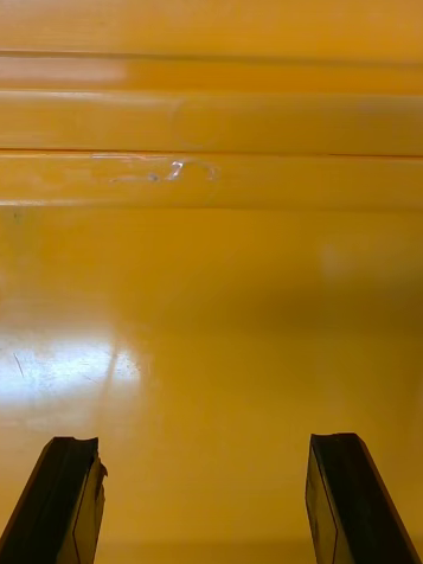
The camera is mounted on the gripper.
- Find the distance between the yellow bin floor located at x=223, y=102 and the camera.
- Approx. 0.105 metres.
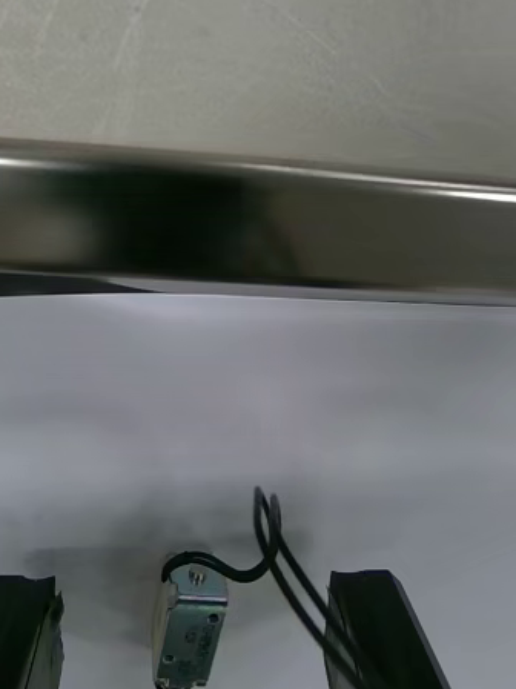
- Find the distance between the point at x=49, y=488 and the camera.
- Approx. 0.098 metres.
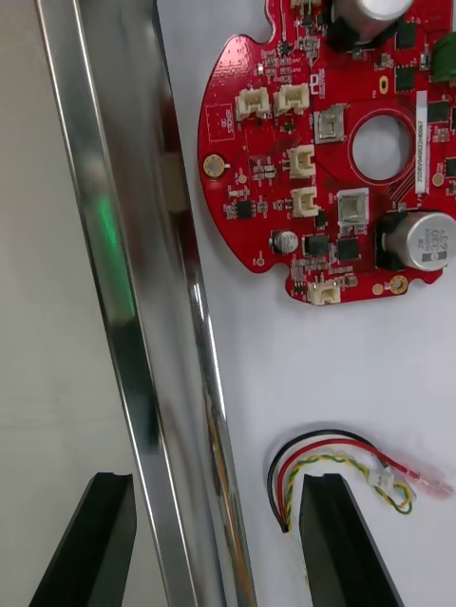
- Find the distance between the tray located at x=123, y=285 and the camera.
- Approx. 0.101 metres.
